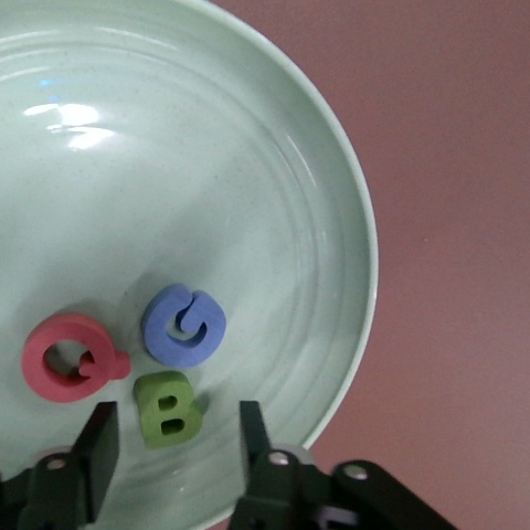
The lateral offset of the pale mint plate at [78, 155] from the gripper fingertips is 1.2 in to the left.
